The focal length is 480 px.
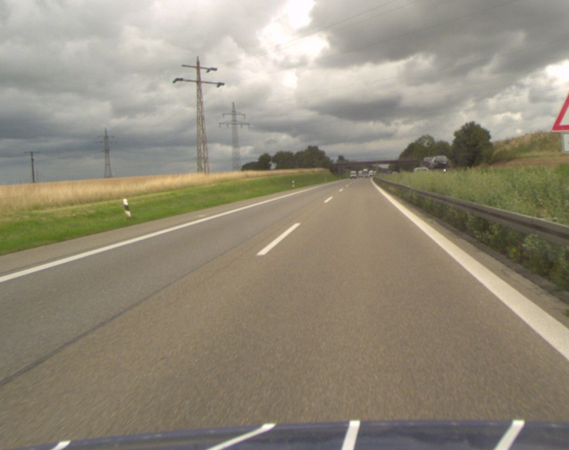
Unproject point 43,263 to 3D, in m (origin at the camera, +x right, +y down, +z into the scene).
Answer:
(-4.98, 0.74, 11.26)

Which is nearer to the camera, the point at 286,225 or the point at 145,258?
the point at 145,258

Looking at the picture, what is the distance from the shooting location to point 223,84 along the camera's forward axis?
59.9m

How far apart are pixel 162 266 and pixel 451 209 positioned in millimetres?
7437

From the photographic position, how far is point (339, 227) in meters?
14.8

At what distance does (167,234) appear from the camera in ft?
50.2

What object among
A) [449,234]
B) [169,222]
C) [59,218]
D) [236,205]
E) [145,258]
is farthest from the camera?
[236,205]

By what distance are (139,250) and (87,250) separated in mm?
1729

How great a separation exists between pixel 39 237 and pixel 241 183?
3360cm

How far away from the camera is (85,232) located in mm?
16298

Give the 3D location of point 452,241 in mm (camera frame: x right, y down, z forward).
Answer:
(3977, 402, 11012)

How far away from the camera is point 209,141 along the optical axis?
59.6 m

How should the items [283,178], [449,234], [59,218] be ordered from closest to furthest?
[449,234] → [59,218] → [283,178]

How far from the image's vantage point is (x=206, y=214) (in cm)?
2237

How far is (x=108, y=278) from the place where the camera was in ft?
29.3

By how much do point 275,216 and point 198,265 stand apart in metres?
10.2

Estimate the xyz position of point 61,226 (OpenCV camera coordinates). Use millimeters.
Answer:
(-7883, -30, 19039)

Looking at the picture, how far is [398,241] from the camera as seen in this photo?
11.3m

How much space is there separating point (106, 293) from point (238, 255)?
3.29 meters

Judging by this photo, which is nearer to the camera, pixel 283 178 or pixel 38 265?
pixel 38 265

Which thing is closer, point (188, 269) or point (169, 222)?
point (188, 269)

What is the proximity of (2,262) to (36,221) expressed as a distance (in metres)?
8.46

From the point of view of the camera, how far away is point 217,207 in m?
28.1
